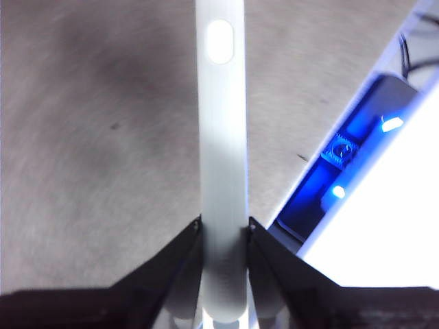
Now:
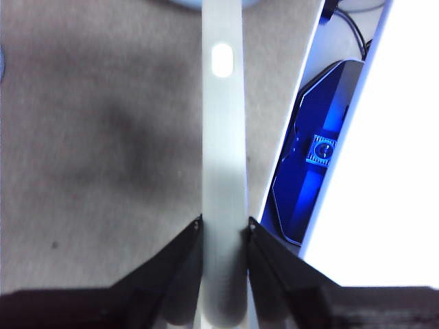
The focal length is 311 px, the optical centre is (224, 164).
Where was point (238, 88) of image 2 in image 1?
moved
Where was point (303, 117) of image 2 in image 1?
hidden
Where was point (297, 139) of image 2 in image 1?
hidden
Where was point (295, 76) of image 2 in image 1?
[393, 36]
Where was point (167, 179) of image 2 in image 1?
hidden
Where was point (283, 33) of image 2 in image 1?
out of view
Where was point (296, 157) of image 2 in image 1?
hidden
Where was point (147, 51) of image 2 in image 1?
out of view
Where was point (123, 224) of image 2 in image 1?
[188, 126]
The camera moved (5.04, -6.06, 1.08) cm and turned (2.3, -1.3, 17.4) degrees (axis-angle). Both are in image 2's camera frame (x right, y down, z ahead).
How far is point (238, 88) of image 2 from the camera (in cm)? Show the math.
Match in image 1: it moved, so can't triangulate
Depth ~ 12.3 cm
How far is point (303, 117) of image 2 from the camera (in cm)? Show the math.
Match in image 1: hidden, so can't triangulate
Depth ~ 93.4 cm
